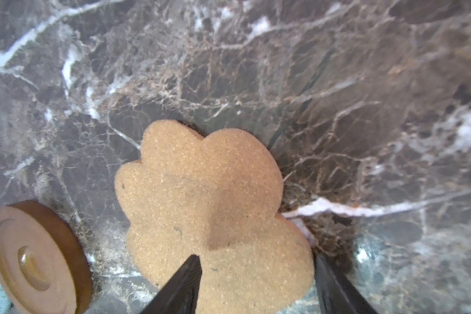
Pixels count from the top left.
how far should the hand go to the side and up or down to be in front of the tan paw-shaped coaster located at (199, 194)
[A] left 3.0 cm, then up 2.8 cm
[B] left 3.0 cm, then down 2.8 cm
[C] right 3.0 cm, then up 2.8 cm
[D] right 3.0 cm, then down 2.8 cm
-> A
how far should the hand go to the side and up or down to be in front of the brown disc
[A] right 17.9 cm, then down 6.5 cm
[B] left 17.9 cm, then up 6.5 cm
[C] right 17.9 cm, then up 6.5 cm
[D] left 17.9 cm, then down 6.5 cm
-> D
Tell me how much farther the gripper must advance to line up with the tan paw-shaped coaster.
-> 2.0 cm.
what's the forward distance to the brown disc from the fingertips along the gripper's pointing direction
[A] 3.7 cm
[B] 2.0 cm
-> A
